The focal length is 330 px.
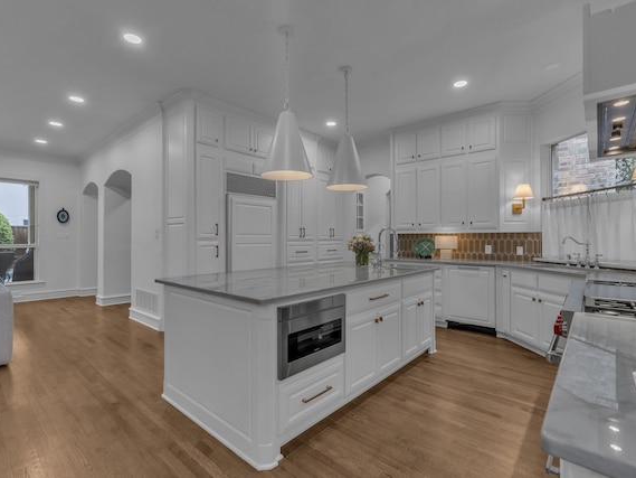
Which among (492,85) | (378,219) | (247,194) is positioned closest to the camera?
(492,85)

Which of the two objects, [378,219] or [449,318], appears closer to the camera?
[449,318]

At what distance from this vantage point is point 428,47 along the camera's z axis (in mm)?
3054

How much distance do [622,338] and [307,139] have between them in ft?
16.8

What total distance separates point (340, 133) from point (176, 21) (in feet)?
10.8

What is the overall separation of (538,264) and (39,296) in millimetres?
8487

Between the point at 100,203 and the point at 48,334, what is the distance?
8.53ft

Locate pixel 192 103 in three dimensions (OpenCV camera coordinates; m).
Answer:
(-1.50, -1.62, 3.93)

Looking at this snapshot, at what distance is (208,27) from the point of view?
2.75 meters

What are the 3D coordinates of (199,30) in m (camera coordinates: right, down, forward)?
(-1.00, -1.76, 2.79)

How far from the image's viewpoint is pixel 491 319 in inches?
159

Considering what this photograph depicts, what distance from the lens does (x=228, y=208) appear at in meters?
4.34

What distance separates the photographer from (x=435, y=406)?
2344mm

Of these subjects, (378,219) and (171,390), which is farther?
(378,219)

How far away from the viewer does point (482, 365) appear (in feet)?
10.2

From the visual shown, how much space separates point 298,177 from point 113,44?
6.84 ft

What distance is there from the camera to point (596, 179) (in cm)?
353

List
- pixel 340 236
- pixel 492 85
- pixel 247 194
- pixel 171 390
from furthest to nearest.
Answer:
pixel 340 236, pixel 247 194, pixel 492 85, pixel 171 390

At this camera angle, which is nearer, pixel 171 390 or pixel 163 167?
pixel 171 390

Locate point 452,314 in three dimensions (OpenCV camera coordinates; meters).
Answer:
(1.77, 0.99, 4.36)

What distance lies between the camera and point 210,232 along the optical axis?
4.16 m

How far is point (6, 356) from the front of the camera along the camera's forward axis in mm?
3116

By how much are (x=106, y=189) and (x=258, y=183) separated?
312 cm
